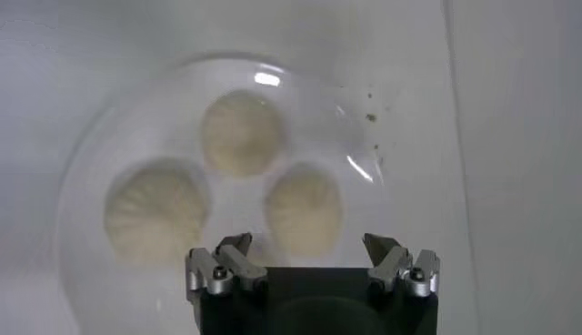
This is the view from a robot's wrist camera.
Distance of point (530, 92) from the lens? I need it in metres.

0.361 m

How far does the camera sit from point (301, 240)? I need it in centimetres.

32.0 cm

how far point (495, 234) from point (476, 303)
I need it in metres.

0.100 m

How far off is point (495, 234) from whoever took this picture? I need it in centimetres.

37.7 cm

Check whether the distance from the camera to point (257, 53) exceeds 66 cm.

no

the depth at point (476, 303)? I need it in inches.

15.6 in

